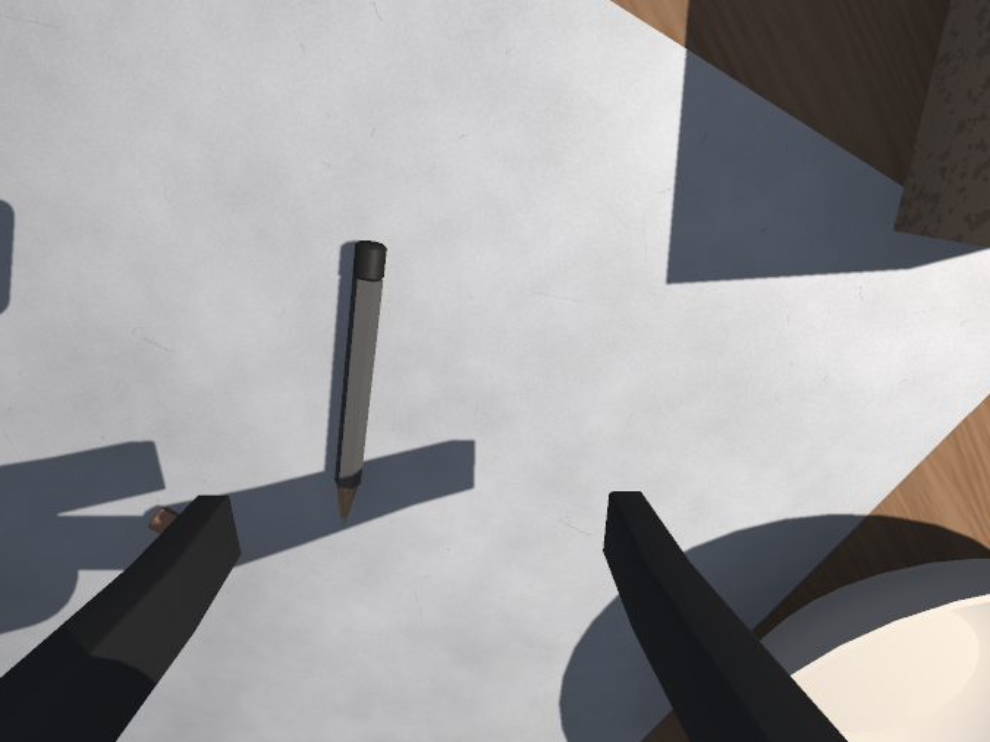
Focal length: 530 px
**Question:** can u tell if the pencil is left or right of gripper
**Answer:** left

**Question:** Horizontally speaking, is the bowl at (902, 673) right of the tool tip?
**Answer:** yes

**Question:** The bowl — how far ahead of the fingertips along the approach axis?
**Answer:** 0.050 metres

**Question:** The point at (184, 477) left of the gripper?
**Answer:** yes

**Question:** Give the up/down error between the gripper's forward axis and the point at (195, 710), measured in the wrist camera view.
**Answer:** down by 0.151 metres

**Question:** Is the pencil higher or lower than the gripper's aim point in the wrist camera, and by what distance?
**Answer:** up by 0.029 metres

